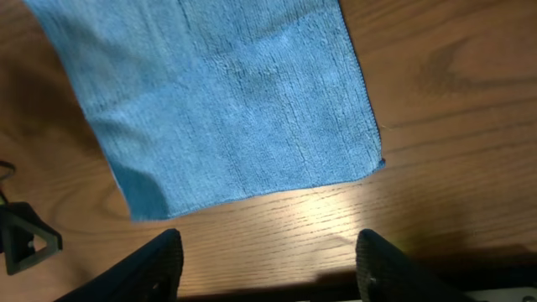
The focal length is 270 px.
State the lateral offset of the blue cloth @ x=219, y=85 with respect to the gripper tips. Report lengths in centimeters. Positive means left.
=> 4.7
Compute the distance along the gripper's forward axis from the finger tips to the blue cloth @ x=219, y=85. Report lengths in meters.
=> 0.198
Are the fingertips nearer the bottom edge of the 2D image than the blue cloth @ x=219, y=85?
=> yes
